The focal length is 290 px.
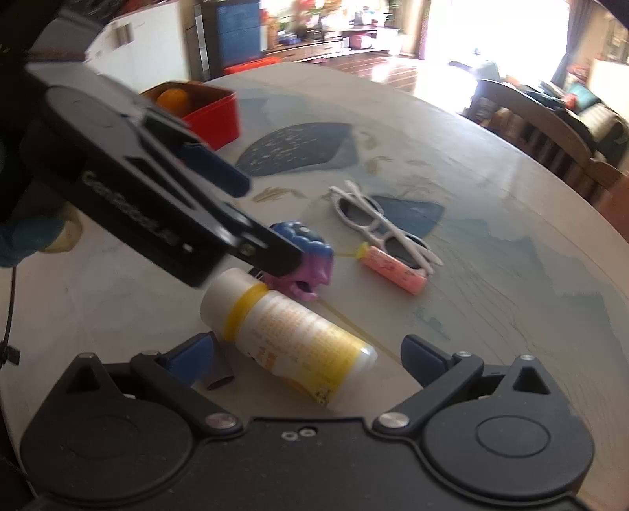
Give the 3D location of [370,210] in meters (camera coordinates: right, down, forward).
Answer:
(0.053, -0.049, 0.241)

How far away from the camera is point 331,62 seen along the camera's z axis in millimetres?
2808

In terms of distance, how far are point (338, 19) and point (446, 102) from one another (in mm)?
1590

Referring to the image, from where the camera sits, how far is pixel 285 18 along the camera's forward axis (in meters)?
2.164

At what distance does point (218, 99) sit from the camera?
338 mm

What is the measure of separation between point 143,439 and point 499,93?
1.062 meters

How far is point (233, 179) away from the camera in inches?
7.49

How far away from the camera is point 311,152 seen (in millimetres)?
336

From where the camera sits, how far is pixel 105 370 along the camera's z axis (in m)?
0.068

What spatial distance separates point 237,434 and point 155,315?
7.27 inches

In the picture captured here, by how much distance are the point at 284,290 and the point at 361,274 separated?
0.073m

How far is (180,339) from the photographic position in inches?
7.67

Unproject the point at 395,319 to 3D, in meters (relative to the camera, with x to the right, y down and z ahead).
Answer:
(0.065, 0.038, 0.211)

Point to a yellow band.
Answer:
[245, 310]

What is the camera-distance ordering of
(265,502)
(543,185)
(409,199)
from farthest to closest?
(543,185), (409,199), (265,502)

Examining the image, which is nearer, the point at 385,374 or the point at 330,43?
the point at 385,374

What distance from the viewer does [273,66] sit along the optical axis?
0.570 m

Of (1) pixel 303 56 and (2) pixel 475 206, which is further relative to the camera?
(1) pixel 303 56
